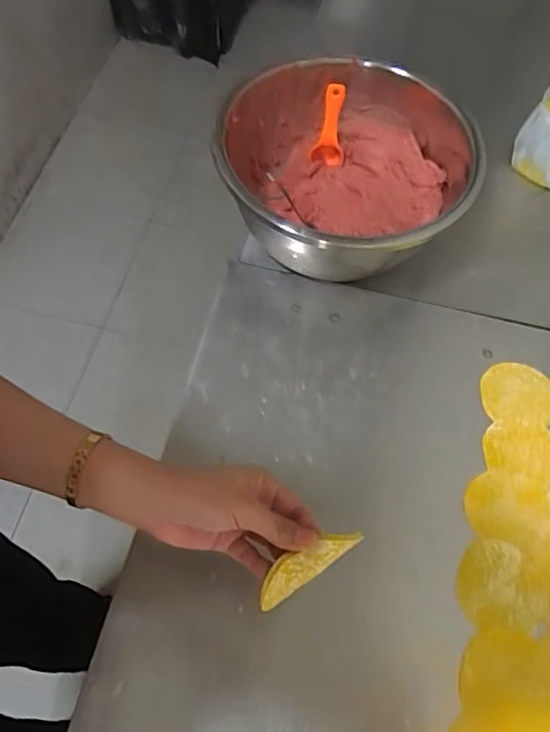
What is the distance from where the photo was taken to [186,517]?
38.1 cm

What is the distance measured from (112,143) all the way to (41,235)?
44.7 cm

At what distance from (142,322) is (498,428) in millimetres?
1174

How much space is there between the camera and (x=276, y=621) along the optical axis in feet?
1.677

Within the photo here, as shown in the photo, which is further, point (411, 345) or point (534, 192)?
point (534, 192)

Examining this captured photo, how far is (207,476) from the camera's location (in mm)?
388

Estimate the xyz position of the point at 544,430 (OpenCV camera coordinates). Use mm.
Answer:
(286, 68, 603)

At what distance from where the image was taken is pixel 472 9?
132.5 centimetres

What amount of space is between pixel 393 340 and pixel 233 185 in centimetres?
24.5

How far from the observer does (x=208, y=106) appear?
2037mm

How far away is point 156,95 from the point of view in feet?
6.806

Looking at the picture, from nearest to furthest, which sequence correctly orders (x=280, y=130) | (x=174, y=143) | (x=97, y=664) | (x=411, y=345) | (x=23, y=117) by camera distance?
(x=97, y=664) < (x=411, y=345) < (x=280, y=130) < (x=23, y=117) < (x=174, y=143)

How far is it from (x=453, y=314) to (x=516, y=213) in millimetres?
207

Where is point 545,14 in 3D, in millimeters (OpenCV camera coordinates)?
(562, -730, 1191)

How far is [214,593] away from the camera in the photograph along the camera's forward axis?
513 mm

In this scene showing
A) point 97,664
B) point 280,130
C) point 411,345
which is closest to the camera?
point 97,664

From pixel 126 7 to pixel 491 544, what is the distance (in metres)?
2.165

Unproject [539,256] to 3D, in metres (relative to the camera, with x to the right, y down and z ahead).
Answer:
(0.339, -0.141, 0.731)

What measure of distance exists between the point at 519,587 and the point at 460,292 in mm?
354

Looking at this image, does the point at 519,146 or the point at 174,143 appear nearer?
the point at 519,146

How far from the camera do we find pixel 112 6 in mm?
2019

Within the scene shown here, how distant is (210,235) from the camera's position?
187.2 centimetres

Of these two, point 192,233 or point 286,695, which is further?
point 192,233
